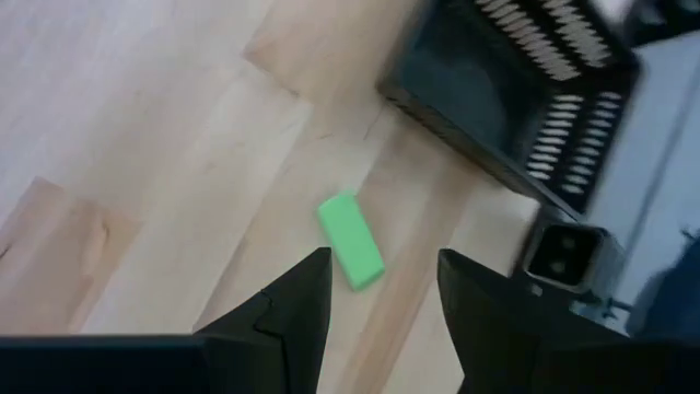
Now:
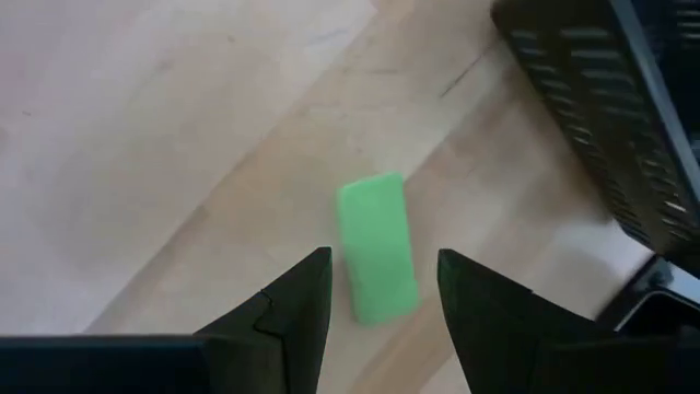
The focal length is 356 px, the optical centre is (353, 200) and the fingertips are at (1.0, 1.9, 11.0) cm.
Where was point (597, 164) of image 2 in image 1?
[470, 155]
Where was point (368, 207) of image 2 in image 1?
[337, 214]
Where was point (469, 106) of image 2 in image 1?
[382, 141]
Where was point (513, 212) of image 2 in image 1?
[432, 196]
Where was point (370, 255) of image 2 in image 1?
[347, 244]
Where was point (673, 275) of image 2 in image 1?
[559, 211]
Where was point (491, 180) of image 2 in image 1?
[411, 179]
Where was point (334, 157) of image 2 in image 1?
[310, 191]
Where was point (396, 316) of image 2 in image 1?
[376, 283]
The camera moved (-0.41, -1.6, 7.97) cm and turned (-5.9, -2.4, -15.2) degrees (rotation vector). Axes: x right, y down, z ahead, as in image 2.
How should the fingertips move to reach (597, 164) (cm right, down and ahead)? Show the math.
Match in image 1: (470, 155)
Lens distortion: small
With the camera's turn undone = (470, 155) rotated by (5.9, 2.4, 15.2) degrees = (501, 152)
Disparity in x = 501 - 597 = -96 px
Pixels from centre = 501 - 353 = 148 px
Depth = (focal length · move right - pixels from centre · move ahead) / disparity = (356 · (-0.41) - 148 · 7.97) / (-96) = (-145.96 - 1179.56) / (-96) = -1325.52 / (-96) = 13.8 cm
Right of the camera ≈ 9.6 cm
Down from the camera ≈ -1.4 cm
From the fingertips = (right, down, depth) - fingertips = (9.6, -1.4, 13.8) - (1.0, 1.9, 11.0) = (8.6, -3.3, 2.8) cm
Between the fingers? no
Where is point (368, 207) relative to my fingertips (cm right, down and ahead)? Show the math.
Match in image 1: (337, 214)
Lens distortion: small
With the camera's turn undone = (337, 214) rotated by (5.9, 2.4, 15.2) degrees = (353, 175)
Disparity in y = 175 - 207 = -32 px
Pixels from centre = 175 - 200 = -25 px
Depth = (focal length · move down - pixels from centre · move ahead) / disparity = (356 · (-1.6) - (-25) · 7.97) / (-32) = (-569.6 - (-199.25)) / (-32) = -370.35 / (-32) = 11.6 cm
Right of the camera = (x - centre x) · depth / focal length = (368 - 353) · 11.6 / 356 = 0.5 cm
Down from the camera = (y - centre y) · depth / focal length = (207 - 200) · 11.6 / 356 = 0.2 cm
From the fingertips = (right, down, depth) - fingertips = (0.5, 0.2, 11.6) - (1.0, 1.9, 11.0) = (-0.5, -1.7, 0.6) cm
Between the fingers? maybe
